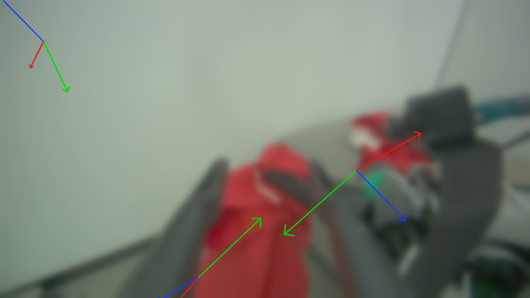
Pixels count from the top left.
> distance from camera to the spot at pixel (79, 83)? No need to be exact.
39 centimeters
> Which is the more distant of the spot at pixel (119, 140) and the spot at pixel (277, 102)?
the spot at pixel (277, 102)
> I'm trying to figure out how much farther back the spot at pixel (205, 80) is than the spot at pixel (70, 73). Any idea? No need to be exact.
16 centimeters
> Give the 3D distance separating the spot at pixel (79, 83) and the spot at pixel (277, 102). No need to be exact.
53 centimeters
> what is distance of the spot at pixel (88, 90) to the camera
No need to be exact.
41 centimeters
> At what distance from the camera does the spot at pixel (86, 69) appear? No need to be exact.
39 centimeters
